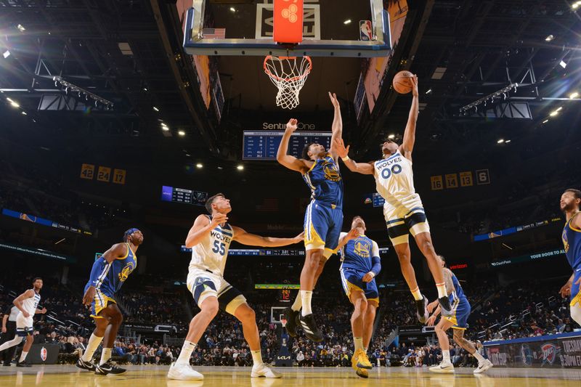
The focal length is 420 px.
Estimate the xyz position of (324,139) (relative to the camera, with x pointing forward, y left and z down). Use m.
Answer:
(16.27, -1.34, -2.09)

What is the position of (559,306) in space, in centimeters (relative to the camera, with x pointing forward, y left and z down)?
(1978, -1272, 536)

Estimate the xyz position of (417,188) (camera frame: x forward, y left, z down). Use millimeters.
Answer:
(27312, -8273, -332)

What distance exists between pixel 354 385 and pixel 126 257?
398 cm

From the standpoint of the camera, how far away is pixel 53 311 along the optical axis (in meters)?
21.8

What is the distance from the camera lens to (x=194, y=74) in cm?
1325

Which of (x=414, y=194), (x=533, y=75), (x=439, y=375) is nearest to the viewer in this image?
(x=414, y=194)

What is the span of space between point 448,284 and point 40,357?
11851mm

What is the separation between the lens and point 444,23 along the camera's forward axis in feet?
39.0

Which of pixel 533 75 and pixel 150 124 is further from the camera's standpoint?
pixel 150 124

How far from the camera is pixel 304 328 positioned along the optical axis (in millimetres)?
4730

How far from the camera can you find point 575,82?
16.5 metres

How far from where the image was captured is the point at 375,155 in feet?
78.5

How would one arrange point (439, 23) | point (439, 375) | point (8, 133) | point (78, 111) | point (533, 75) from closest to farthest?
point (439, 375)
point (439, 23)
point (533, 75)
point (78, 111)
point (8, 133)

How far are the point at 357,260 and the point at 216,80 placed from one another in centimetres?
1159

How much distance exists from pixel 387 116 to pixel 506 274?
1689 centimetres

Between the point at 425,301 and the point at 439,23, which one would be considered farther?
the point at 439,23

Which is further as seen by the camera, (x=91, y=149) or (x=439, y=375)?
(x=91, y=149)

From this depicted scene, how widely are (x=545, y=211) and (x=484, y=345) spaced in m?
14.4

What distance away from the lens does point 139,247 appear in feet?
93.0

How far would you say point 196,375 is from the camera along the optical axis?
449 cm

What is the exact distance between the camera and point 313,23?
6457 millimetres

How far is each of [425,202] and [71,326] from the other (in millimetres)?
21505
